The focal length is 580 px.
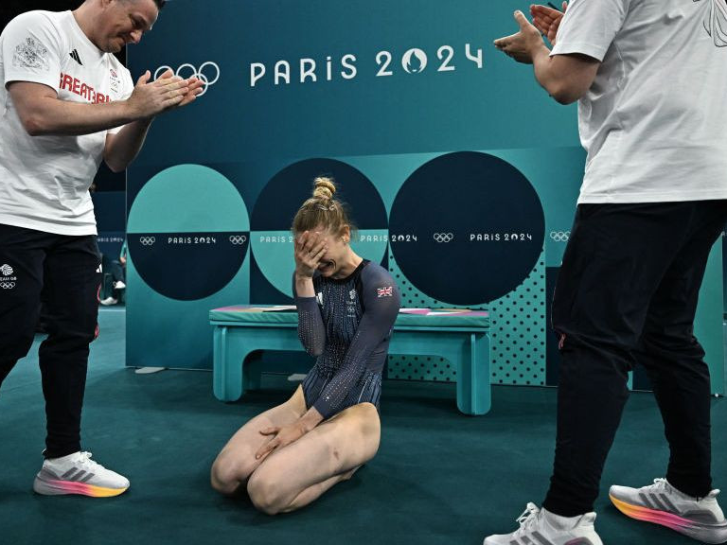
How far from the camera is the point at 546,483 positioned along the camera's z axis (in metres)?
1.83

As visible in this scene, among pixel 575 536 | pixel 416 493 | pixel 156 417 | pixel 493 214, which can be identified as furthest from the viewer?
pixel 493 214

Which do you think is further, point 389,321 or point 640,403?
point 640,403

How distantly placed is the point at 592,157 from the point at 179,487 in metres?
1.47

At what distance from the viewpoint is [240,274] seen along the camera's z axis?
12.0ft

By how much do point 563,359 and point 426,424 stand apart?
4.57 ft

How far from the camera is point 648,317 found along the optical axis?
4.67 feet

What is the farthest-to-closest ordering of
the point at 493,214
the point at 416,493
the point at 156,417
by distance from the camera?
the point at 493,214, the point at 156,417, the point at 416,493

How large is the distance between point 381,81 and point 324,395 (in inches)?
90.1

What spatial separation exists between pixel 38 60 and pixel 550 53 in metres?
1.25

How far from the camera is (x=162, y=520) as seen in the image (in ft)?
4.95

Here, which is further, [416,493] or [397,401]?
[397,401]

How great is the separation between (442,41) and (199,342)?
237 centimetres

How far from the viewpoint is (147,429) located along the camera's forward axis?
2.40 m

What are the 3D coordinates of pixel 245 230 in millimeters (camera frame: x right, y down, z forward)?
(-749, -267, 3643)

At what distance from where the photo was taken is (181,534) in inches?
56.4

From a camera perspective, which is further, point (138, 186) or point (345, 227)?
point (138, 186)

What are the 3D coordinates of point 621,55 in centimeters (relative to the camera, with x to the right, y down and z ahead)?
(52, -44, 122)

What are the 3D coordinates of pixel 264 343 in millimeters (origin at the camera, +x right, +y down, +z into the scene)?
(-510, 367, 2961)

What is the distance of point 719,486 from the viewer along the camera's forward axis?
182 cm

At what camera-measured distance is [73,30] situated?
159cm

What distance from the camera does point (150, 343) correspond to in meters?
3.76

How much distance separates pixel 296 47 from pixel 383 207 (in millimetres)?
1149
